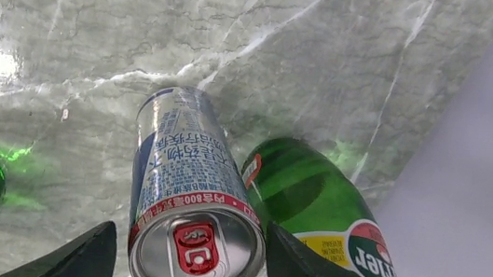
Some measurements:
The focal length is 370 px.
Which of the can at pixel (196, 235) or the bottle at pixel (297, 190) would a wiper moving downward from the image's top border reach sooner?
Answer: The bottle
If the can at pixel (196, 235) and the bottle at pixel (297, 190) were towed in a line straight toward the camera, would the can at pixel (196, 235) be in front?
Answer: Yes
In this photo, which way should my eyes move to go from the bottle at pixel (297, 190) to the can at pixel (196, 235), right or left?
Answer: Left
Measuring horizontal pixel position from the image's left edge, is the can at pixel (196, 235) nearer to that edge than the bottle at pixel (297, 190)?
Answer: Yes
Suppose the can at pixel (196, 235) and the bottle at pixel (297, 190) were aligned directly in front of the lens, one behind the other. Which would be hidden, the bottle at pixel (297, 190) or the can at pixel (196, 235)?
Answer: The bottle
